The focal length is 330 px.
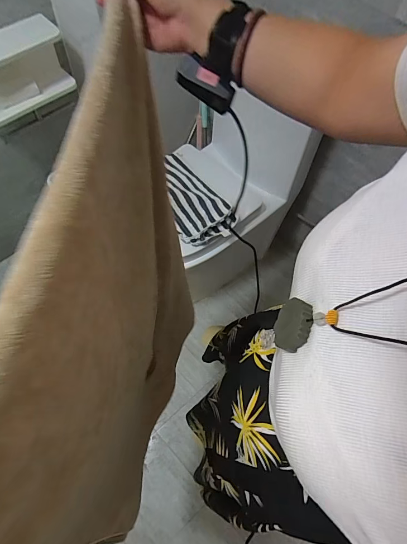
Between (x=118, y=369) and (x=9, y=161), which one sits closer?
(x=118, y=369)

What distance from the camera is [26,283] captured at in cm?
26.1

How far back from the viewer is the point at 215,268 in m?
1.463

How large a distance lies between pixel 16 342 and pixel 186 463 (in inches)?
43.05

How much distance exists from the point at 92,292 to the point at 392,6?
3.020 feet

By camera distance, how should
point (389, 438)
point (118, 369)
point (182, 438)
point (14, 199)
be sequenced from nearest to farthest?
point (389, 438)
point (118, 369)
point (182, 438)
point (14, 199)

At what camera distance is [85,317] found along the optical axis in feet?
1.091

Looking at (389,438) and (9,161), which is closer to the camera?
(389,438)

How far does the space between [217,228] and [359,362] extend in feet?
2.926

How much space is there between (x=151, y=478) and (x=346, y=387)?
3.823ft

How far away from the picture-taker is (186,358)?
4.239 feet

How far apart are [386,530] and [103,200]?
358 mm

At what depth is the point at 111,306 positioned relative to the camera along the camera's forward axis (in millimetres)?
402

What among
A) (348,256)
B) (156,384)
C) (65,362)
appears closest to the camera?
(348,256)

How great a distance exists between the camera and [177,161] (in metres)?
1.192

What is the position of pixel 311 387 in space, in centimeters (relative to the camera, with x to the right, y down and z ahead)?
(6.4, 7.0, 18.9)

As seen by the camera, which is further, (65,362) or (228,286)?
(228,286)

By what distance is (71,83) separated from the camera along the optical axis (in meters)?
1.125

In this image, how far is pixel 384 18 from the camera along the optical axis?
82.3 cm

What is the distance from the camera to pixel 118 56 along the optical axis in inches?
15.78

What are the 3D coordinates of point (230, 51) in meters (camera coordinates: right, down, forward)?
(0.029, -0.246, 0.406)

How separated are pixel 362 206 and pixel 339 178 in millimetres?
1046

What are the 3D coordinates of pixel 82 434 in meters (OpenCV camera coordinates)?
(-0.135, 0.183, 0.341)
